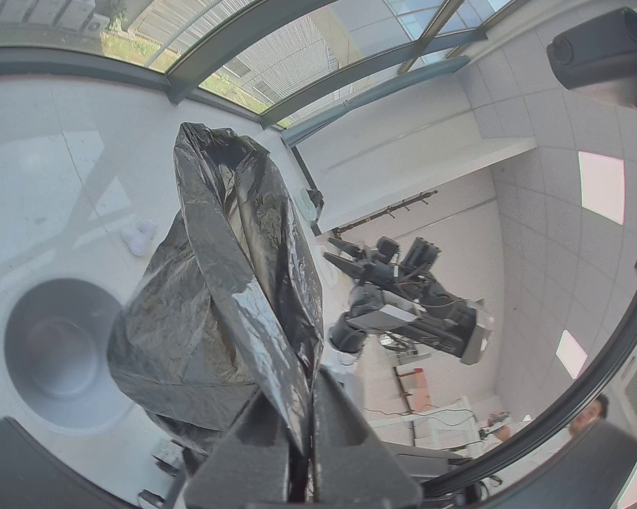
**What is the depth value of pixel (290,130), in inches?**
The depth is 110.9 inches.

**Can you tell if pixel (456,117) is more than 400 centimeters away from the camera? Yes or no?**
no

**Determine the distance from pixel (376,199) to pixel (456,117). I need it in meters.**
That's roughly 1.985 meters.

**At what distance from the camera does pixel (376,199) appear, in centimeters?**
Its depth is about 236.1 centimeters.

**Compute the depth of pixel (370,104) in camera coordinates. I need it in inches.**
About 109.3 inches from the camera.

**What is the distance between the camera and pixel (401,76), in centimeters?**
Estimated at 227.6 centimeters.

